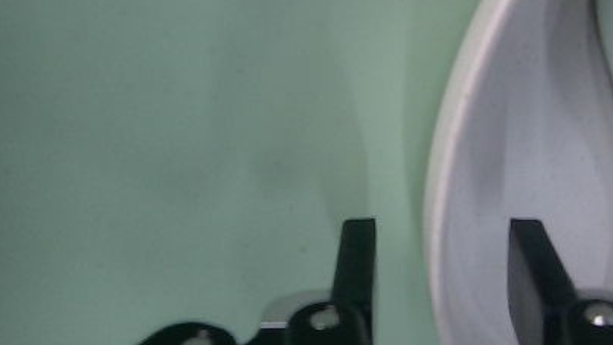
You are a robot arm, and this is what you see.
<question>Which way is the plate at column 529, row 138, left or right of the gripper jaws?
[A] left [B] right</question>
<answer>B</answer>
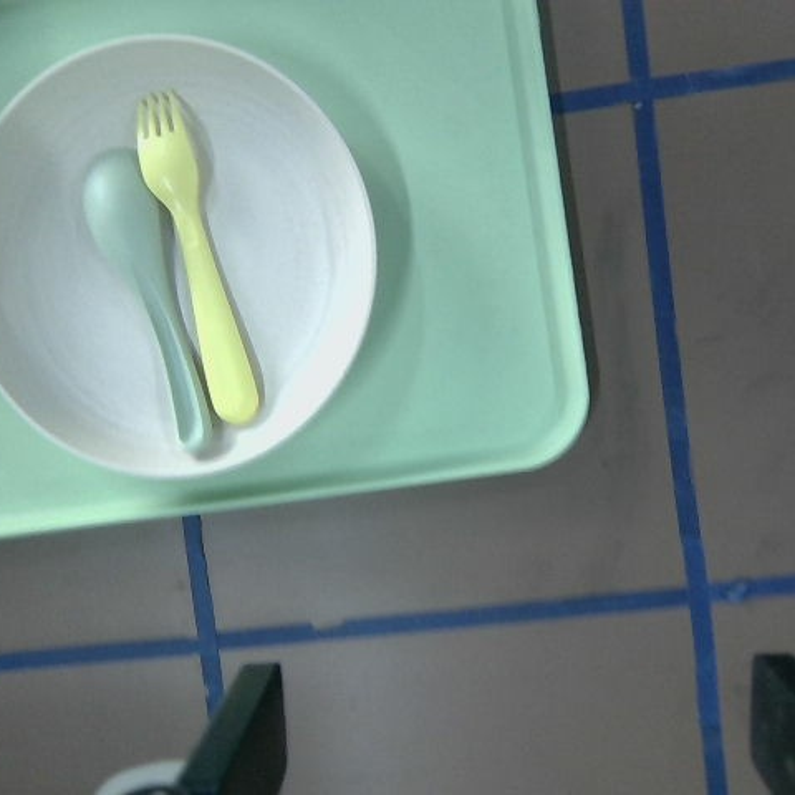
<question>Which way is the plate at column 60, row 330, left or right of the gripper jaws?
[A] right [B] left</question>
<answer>B</answer>
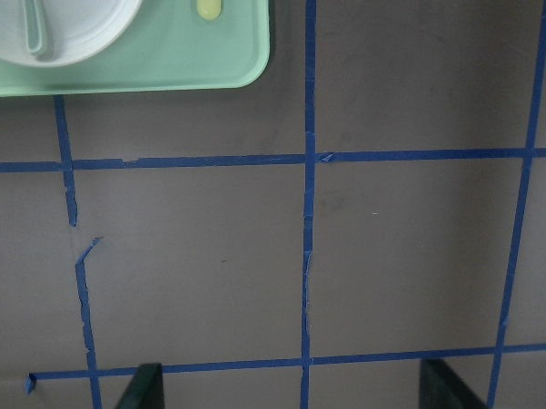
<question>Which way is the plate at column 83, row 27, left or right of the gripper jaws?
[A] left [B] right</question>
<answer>A</answer>
